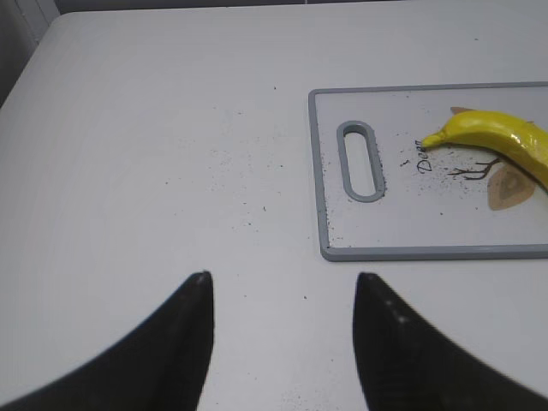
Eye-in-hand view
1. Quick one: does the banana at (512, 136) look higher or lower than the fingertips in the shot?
higher
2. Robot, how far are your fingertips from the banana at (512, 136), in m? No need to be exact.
roughly 0.38 meters
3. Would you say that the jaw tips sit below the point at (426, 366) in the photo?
no
